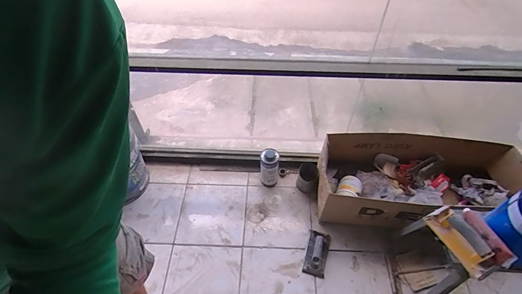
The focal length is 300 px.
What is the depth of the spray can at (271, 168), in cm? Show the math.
Edge pixels: (270, 148), (270, 187)
Actual size ≈ 18.4 cm
Size in the image = 187 − 148 = 39 px
Depth = focal length × actual size ÷ size in the image = 300 × 18.4 ÷ 39 = 141.5 cm
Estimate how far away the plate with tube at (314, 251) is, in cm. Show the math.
Edge pixels: (321, 232), (312, 275)
Actual size ≈ 17.8 cm
Size in the image = √((321 − 312)² + (275 − 232)²) = 44 px
Depth = focal length × actual size ÷ size in the image = 300 × 17.8 ÷ 44 = 121.4 cm
